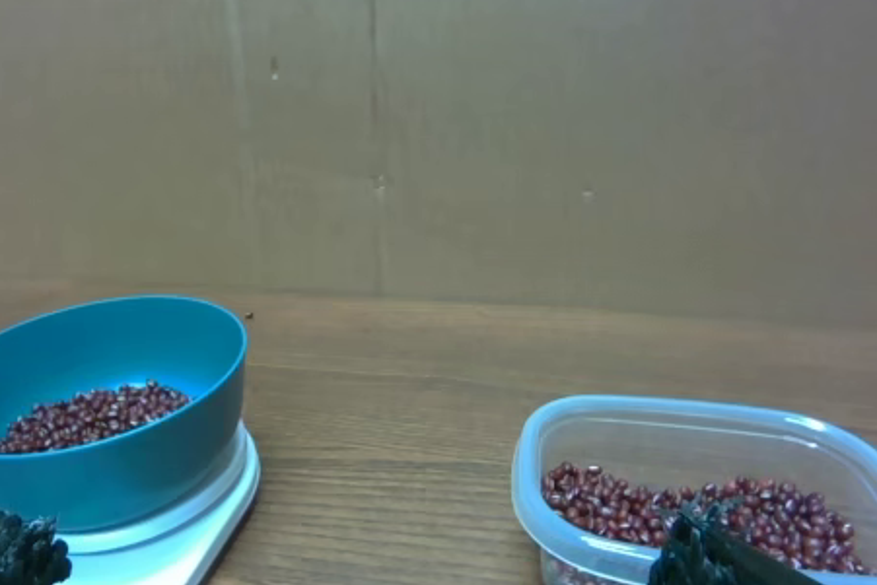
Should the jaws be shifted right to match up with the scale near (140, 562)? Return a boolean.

False

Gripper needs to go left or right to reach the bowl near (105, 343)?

Left

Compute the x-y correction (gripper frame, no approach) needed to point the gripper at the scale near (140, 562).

Left by 4.3 inches; down by 6.6 inches

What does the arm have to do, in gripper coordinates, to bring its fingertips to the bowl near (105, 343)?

Left by 6.6 inches; down by 4.5 inches; forward by 11.6 inches

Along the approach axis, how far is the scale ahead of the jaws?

6.3 inches

